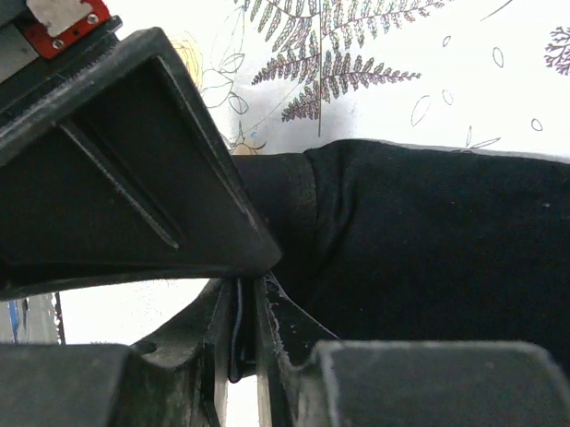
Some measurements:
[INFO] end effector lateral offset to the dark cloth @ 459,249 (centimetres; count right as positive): +6.6
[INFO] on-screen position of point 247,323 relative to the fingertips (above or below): below
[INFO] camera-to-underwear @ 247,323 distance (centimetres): 14.0
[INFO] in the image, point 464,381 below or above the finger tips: below
